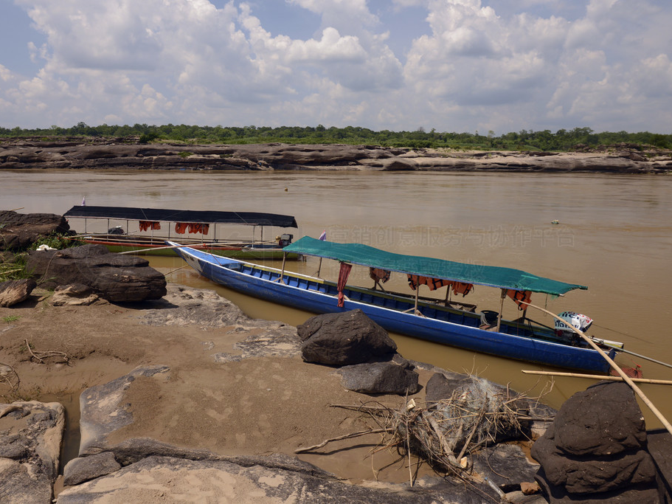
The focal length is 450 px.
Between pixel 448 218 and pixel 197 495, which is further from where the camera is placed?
pixel 448 218

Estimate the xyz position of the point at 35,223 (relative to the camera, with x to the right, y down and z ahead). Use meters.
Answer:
(-9.18, -0.88, 13.44)

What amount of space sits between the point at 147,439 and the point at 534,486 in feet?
15.4

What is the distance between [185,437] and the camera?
19.0 feet

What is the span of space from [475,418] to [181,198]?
24.9 meters

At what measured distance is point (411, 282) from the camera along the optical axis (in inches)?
416

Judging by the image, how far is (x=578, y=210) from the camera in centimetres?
2637

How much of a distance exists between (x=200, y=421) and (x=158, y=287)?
504cm

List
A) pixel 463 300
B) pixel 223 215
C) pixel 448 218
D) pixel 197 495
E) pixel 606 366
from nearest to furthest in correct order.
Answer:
pixel 197 495, pixel 606 366, pixel 463 300, pixel 223 215, pixel 448 218

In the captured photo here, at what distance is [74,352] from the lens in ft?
25.8

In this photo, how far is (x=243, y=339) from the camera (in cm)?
876

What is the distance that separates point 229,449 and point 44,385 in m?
3.64

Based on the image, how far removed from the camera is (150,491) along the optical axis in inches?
186

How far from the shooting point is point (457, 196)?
3156 centimetres

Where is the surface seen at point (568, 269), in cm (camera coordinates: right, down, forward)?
(775, 59, 1513)

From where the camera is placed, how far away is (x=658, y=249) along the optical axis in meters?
17.9

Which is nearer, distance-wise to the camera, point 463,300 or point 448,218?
point 463,300

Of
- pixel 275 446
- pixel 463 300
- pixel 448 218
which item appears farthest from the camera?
pixel 448 218

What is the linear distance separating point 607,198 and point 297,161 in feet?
95.6

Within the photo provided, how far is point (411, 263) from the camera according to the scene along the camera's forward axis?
9.91m

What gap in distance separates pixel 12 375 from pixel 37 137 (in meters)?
57.4

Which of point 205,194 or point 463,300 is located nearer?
point 463,300

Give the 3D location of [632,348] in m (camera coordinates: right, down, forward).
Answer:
(6.52, 2.13, 10.01)
